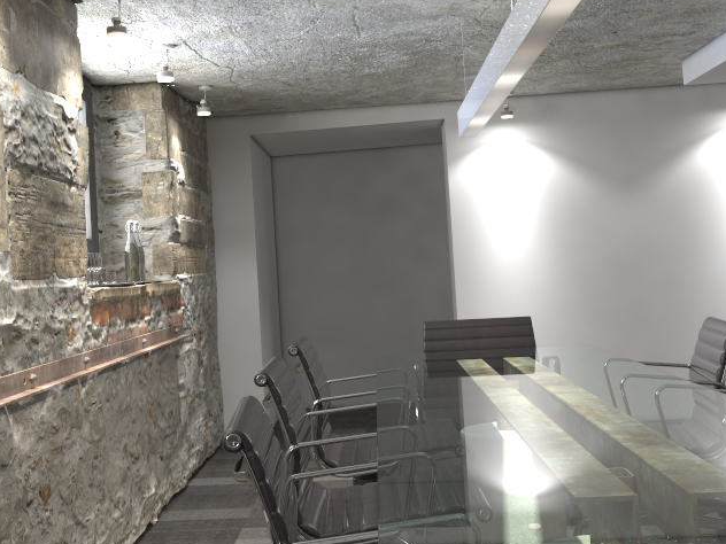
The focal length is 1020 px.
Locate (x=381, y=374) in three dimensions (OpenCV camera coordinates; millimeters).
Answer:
(65, 362, 3635)

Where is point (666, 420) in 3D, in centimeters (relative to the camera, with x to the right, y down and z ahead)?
(68, 33, 237)

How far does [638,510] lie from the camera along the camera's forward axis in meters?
1.57

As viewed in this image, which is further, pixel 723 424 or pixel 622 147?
pixel 622 147

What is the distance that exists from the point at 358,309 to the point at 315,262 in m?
0.51

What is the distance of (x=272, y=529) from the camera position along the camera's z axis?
1.69 metres

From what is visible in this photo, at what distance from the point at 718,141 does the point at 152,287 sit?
393 cm

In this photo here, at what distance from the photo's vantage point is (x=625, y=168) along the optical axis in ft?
22.0

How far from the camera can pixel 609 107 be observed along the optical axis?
22.0 ft

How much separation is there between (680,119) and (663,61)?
3.22 feet

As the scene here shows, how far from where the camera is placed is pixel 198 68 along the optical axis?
5098 mm

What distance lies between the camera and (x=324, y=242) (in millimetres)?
8085

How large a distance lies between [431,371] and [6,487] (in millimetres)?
1526

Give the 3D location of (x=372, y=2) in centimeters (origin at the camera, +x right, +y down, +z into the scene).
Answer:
(4, -108, 406)

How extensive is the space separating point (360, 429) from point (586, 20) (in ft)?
11.0

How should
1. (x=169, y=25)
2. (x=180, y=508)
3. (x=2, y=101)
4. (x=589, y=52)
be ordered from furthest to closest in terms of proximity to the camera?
(x=589, y=52)
(x=180, y=508)
(x=169, y=25)
(x=2, y=101)

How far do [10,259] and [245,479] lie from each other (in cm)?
149

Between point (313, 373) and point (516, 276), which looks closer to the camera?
point (313, 373)

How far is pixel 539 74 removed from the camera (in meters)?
5.93

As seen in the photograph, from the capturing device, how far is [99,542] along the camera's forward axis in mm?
3642

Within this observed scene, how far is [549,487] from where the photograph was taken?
175 centimetres

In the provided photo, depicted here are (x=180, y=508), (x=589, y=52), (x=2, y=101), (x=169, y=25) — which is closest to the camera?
(x=2, y=101)

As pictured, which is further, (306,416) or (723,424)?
(306,416)
